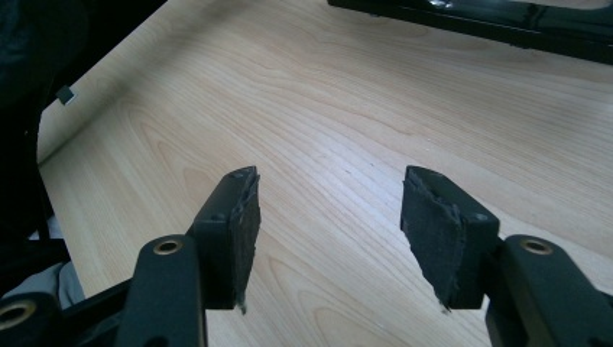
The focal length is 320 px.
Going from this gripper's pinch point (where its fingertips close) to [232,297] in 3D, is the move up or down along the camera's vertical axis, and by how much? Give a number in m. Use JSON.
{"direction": "down", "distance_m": 0.022}

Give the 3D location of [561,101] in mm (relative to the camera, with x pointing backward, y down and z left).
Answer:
(-194, -44, -159)

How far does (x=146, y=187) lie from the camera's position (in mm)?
292

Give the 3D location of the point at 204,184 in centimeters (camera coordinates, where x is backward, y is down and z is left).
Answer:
(-26.7, 0.9, 8.6)

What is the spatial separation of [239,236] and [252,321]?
144 millimetres

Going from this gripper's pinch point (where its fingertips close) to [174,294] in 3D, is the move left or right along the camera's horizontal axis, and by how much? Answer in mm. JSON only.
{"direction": "left", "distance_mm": 32}

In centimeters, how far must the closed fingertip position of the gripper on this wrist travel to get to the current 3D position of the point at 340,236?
9.7

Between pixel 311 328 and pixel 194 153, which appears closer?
pixel 311 328

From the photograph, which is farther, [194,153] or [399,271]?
[194,153]

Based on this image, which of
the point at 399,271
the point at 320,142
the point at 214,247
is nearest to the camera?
the point at 214,247

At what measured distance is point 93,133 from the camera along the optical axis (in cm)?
37.5

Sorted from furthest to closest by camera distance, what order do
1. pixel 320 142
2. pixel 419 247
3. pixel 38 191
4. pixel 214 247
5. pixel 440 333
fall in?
pixel 38 191 → pixel 320 142 → pixel 440 333 → pixel 419 247 → pixel 214 247

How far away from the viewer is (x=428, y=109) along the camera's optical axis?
226mm

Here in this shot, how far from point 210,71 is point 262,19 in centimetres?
8.8

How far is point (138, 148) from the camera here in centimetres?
32.7

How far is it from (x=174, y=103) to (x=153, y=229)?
14.9 centimetres

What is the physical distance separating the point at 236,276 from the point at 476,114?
0.658 feet

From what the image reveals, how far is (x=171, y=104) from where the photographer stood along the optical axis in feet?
1.13

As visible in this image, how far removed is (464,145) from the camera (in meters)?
0.20

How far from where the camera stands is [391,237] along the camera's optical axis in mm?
190

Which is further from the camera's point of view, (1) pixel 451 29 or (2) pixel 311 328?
(1) pixel 451 29

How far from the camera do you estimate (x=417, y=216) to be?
0.298 ft

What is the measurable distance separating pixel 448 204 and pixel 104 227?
306mm

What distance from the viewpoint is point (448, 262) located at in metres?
0.07

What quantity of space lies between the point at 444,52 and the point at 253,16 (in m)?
0.23

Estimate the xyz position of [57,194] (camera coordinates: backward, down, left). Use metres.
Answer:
(-0.339, 0.023, 0.271)

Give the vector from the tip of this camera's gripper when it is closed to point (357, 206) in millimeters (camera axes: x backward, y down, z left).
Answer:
(-96, 15, -26)
